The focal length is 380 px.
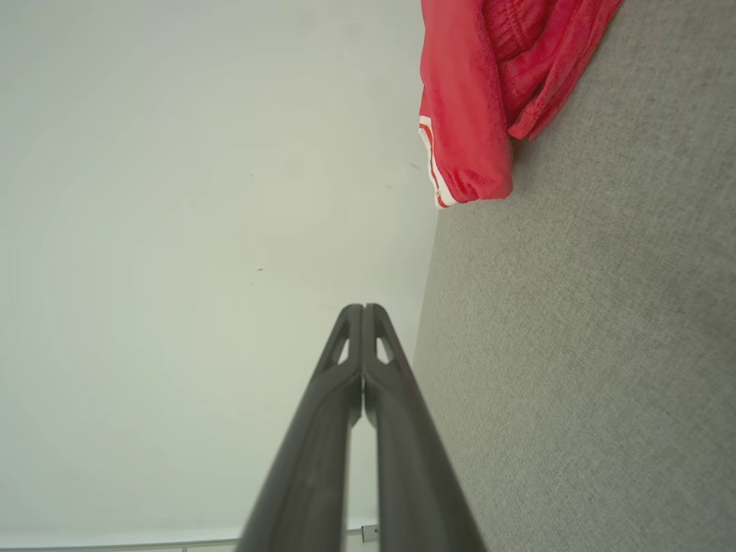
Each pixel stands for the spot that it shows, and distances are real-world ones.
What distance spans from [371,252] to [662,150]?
0.481 meters

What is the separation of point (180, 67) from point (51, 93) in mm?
159

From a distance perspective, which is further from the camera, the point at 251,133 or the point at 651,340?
the point at 251,133

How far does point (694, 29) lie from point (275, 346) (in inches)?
25.01

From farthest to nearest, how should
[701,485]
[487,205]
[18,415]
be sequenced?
[18,415], [487,205], [701,485]

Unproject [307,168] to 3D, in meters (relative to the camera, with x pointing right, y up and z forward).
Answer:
(-0.086, 0.151, 0.534)

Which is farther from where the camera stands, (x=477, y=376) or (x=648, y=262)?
(x=477, y=376)

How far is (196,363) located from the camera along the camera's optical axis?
651mm

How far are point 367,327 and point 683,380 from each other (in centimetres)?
11.3

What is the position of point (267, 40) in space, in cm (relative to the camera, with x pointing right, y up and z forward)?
(-12.3, 28.7, 45.8)

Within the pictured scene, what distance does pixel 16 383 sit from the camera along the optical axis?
2.075 feet

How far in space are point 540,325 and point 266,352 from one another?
539 millimetres

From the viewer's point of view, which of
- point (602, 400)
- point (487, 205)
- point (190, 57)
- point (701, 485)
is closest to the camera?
point (701, 485)

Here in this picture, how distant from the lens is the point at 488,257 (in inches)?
10.49

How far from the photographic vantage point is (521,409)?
221mm

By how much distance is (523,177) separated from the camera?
218mm

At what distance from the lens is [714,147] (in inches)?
4.43

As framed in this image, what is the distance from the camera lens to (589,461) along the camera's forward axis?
6.60 inches

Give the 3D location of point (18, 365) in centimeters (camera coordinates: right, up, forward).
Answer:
(-58.2, -14.8, 61.7)

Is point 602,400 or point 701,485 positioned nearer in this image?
point 701,485

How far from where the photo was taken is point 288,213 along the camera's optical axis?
1.838ft

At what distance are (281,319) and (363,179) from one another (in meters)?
0.268

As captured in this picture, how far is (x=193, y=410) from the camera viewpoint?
69.4 centimetres
